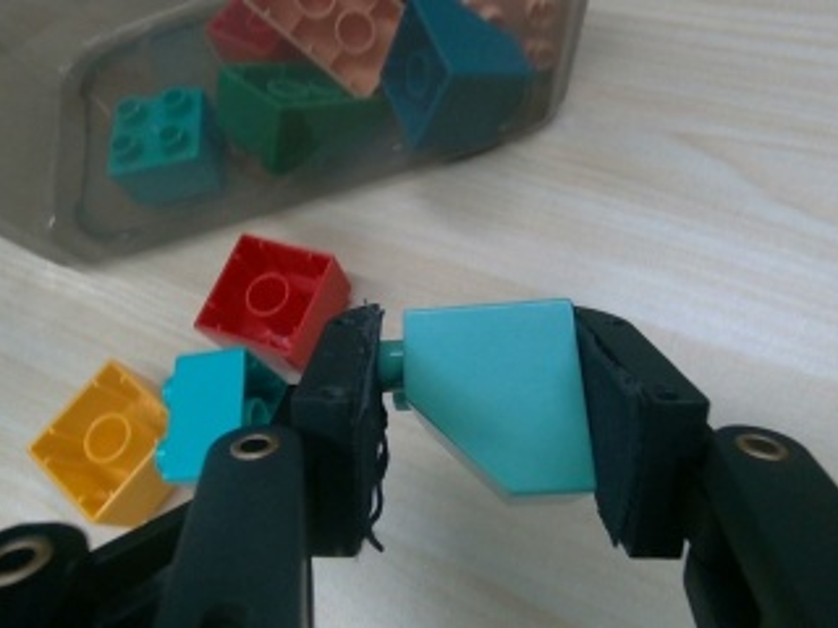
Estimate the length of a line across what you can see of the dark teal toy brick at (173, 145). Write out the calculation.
Real span ≈ 3.0 cm
Edges: (108, 160), (218, 135)
Span in pixels = sqrt((218 - 108)^2 + (160 - 135)^2) = 113 px
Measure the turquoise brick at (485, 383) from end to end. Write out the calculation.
Real span ≈ 3.0 cm
Edges: (480, 308), (492, 480)
Span in pixels = sqrt((492 - 480)^2 + (480 - 308)^2) = 172 px
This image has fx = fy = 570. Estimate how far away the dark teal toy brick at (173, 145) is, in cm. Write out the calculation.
Depth = focal length * real span / span in pixels = 570 * 3.0 / 113 = 15.1 cm
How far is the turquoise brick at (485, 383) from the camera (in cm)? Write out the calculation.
Depth = focal length * real span / span in pixels = 570 * 3.0 / 172 = 9.9 cm
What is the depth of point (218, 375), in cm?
14.2
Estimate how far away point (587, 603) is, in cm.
13.7
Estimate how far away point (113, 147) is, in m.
0.15
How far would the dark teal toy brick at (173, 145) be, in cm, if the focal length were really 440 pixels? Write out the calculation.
Depth = focal length * real span / span in pixels = 440 * 3.0 / 113 = 11.7 cm
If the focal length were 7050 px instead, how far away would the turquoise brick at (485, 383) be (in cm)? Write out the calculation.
Depth = focal length * real span / span in pixels = 7050 * 3.0 / 172 = 123.0 cm
